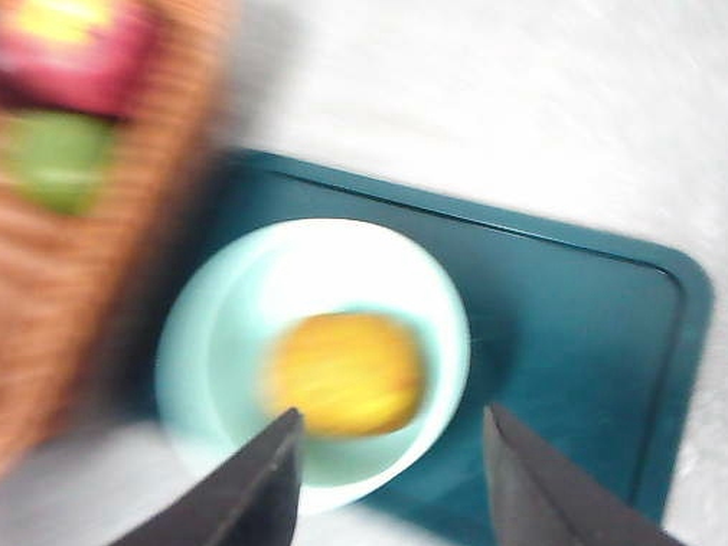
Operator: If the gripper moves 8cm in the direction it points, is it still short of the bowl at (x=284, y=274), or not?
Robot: yep
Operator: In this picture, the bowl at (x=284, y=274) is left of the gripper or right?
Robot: For the bowl at (x=284, y=274), it's left.
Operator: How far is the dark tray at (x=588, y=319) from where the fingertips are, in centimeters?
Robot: About 20.0cm from the dark tray at (x=588, y=319).
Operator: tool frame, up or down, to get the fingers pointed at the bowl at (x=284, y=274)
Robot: Shift down.
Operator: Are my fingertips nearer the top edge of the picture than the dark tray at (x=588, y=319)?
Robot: Nope.
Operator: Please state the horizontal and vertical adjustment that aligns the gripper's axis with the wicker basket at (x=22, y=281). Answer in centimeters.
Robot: You'd move 20.9cm left and 6.6cm down.
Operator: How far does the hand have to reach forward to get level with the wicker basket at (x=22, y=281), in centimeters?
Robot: Around 23.9cm forward.
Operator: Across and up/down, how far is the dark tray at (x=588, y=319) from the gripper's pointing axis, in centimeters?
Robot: Shift 9.1cm right and 5.7cm down.
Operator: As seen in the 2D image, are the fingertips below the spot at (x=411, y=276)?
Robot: Yep.
